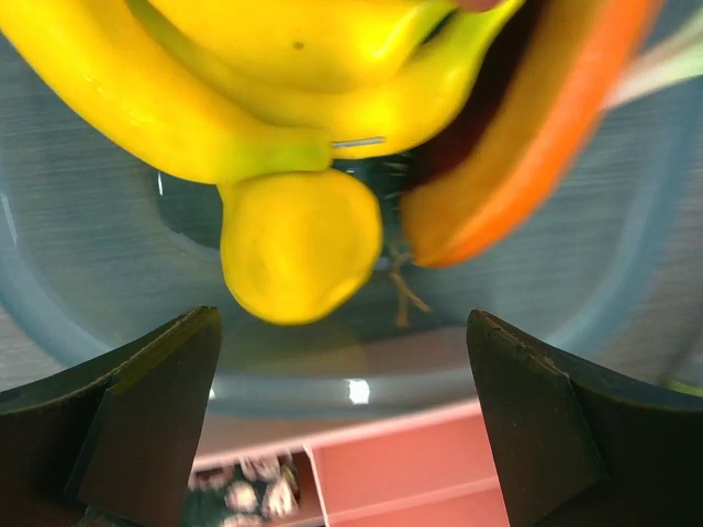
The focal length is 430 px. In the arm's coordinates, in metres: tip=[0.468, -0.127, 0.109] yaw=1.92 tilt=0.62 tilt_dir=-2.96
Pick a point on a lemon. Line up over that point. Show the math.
Lemon: at (299, 243)
Spot straight below the gripper: (335, 292)
Offset right in the picture ≈ -0.013 m
Offset up in the picture ≈ 0.022 m
Picture right, in the arm's axes = (cos(yaw), sin(yaw)) = (cos(1.92), sin(1.92)) = (-0.342, 0.940)
Picture up, in the arm's axes = (-sin(yaw), cos(yaw)) = (-0.940, -0.342)
Move = offset right × picture right + offset up × picture up = -0.013 × (-0.342, 0.940) + 0.022 × (-0.940, -0.342) = (-0.016, -0.020) m
Target = tip + move = (0.468, -0.127) + (-0.016, -0.020) = (0.452, -0.147) m
Distance to move = √((-0.016)² + (-0.020)²) = 0.026 m
Lined up already (within 0.02 m)? 0.026 ≥ 0.02, so no
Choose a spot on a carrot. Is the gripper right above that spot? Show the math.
Carrot: at (527, 144)
Spot straight below the gripper: (335, 292)
Offset right in the picture ≈ 0.068 m
Offset up in the picture ≈ 0.058 m
Picture right, in the arm's axes = (cos(yaw), sin(yaw)) = (cos(1.92), sin(1.92)) = (-0.342, 0.940)
Picture up, in the arm's axes = (-sin(yaw), cos(yaw)) = (-0.940, -0.342)
Move = offset right × picture right + offset up × picture up = 0.068 × (-0.342, 0.940) + 0.058 × (-0.940, -0.342) = (-0.078, 0.044) m
Target = tip + move = (0.468, -0.127) + (-0.078, 0.044) = (0.390, -0.083) m
Distance to move = √((-0.078)² + 0.044²) = 0.090 m
Lined up (within 0.02 m)? 0.090 ≥ 0.02, so no
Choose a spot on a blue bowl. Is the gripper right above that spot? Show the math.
Blue bowl: at (133, 318)
Spot straight below the gripper: (335, 292)
Offset right in the picture ≈ -0.105 m
Offset up in the picture ≈ -0.034 m
Picture right, in the arm's axes = (cos(yaw), sin(yaw)) = (cos(1.92), sin(1.92)) = (-0.342, 0.940)
Picture up, in the arm's axes = (-sin(yaw), cos(yaw)) = (-0.940, -0.342)
Move = offset right × picture right + offset up × picture up = -0.105 × (-0.342, 0.940) + (-0.034) × (-0.940, -0.342) = (0.068, -0.087) m
Target = tip + move = (0.468, -0.127) + (0.068, -0.087) = (0.536, -0.214) m
Distance to move = √(0.068² + (-0.087)²) = 0.110 m
Lined up (within 0.02 m)? 0.110 ≥ 0.02, so no
